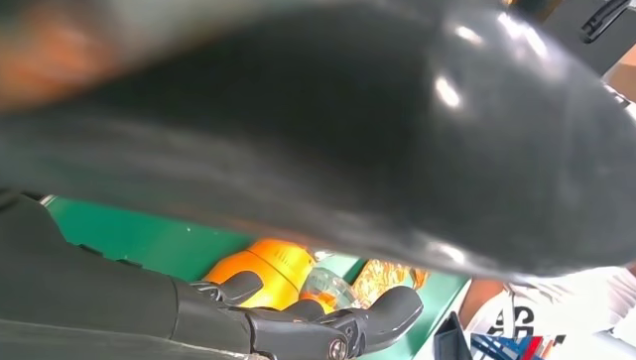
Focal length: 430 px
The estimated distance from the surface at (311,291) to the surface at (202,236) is 5.9in.
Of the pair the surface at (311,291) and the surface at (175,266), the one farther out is the surface at (311,291).
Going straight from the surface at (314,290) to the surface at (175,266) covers 6.4in.
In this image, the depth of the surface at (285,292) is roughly 12.4in.
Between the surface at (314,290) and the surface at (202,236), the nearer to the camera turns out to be the surface at (202,236).
